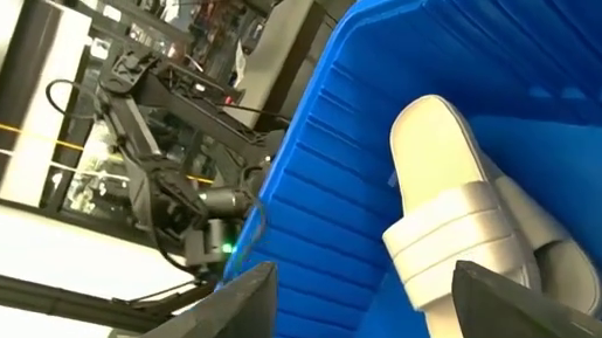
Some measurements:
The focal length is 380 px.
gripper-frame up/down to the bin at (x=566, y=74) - up by 5.2 cm
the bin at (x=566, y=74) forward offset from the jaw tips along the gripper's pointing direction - 21.0 cm
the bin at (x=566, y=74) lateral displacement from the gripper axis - right by 16.7 cm
